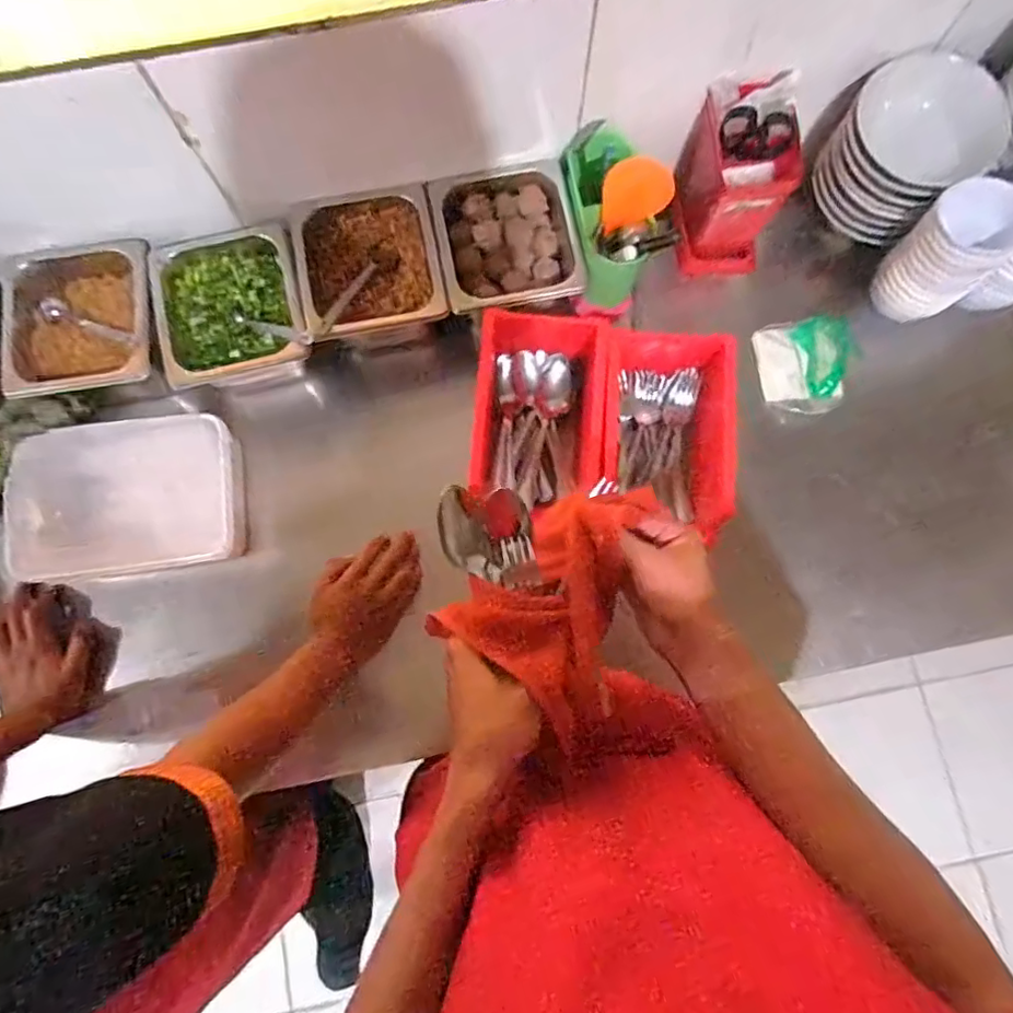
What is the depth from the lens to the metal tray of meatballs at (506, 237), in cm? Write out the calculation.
Edges: (500, 168), (527, 307)
True span across the line of sight ≈ 16.9 cm
Apparent span = √((527 - 500)² + (307 - 168)²) = 142 px
Focal length ≈ 630 px
Depth = focal length · true span / apparent span = 630 · 16.9 / 142 = 75.0 cm
